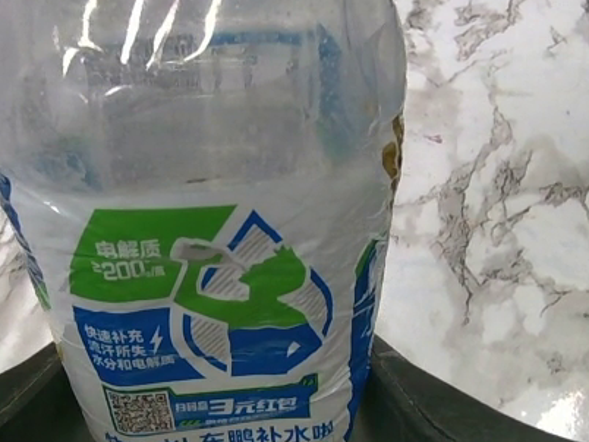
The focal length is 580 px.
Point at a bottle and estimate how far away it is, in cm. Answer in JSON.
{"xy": [185, 66], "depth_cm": 6.9}
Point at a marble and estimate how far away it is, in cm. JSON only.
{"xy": [531, 0], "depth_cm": 41.7}
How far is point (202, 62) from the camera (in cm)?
6.9
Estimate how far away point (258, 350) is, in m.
0.088
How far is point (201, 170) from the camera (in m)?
0.070
